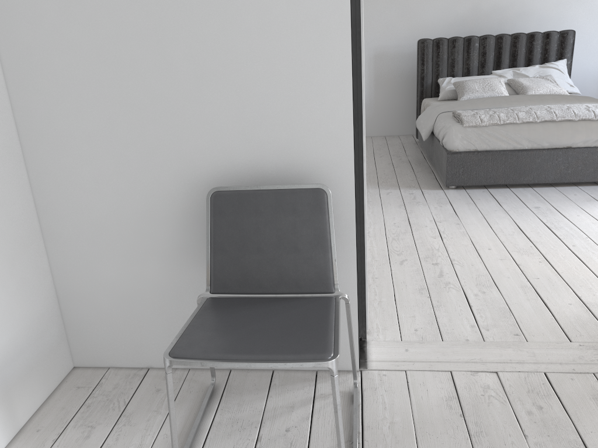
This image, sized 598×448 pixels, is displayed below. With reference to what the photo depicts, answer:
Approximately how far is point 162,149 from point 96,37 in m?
0.42

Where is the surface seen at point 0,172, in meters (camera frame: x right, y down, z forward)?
(-1.02, -0.17, 1.76)

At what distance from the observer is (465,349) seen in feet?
6.97

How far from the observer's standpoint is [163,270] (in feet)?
6.51

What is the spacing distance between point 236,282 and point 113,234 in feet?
1.80

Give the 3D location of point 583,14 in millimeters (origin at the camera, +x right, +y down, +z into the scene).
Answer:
(3273, -2398, 5966)

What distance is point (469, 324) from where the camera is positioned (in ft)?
7.60

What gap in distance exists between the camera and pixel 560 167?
4091 mm

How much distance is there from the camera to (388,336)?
2258 mm

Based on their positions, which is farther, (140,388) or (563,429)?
(140,388)

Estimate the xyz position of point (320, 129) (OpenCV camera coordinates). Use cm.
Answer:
(7, -31, 174)

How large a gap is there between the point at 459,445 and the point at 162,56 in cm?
158

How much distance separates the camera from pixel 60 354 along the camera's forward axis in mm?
2089

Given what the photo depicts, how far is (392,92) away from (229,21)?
512 cm

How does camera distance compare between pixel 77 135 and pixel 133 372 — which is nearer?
pixel 77 135

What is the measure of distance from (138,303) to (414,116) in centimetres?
524

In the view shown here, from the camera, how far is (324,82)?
5.53 ft

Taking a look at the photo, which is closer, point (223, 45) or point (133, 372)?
point (223, 45)

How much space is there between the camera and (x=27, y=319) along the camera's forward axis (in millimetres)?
1891

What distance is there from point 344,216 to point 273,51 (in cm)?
61

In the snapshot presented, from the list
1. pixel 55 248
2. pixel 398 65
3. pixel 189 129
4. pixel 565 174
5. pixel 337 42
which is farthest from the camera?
pixel 398 65

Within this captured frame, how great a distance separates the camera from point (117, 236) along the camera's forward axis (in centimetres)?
195

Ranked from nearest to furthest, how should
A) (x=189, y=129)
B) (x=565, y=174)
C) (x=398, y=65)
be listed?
(x=189, y=129) < (x=565, y=174) < (x=398, y=65)
